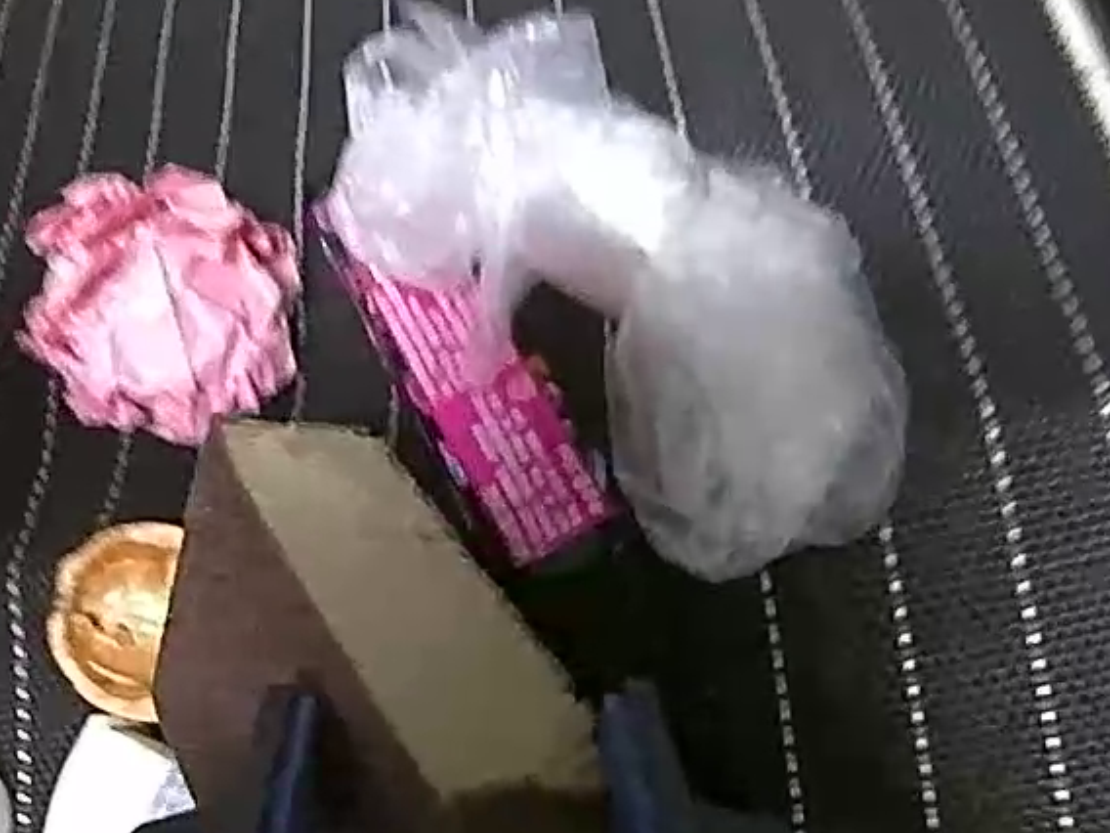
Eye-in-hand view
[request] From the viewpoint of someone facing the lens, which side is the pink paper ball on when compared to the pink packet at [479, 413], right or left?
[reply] Right.
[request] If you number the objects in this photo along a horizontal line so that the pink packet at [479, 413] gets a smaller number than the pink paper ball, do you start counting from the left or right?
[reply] Right.
